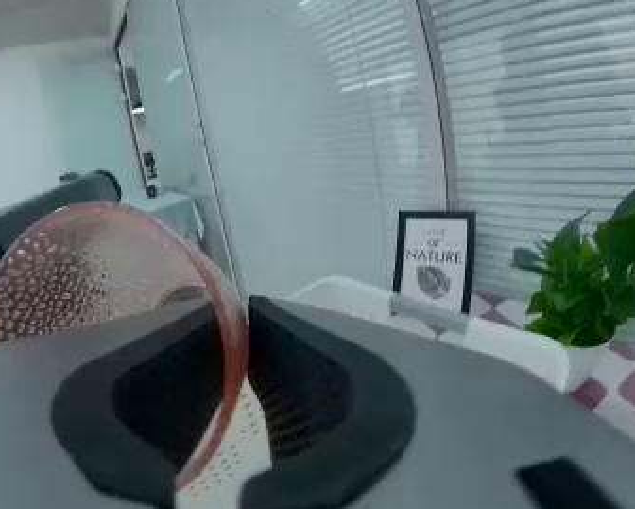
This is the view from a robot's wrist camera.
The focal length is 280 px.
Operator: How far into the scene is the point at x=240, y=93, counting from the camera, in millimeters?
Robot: About 933 mm from the camera.
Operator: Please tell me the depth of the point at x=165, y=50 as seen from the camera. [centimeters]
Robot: Depth: 122.0 cm.
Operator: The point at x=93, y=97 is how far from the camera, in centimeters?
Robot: Roughly 217.7 cm from the viewpoint.
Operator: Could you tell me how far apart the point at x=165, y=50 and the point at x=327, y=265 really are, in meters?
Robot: Straight line: 1.531 m.
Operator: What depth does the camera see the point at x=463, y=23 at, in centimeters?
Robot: Looks like 40.4 cm.
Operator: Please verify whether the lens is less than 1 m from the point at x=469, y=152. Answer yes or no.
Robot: Yes.
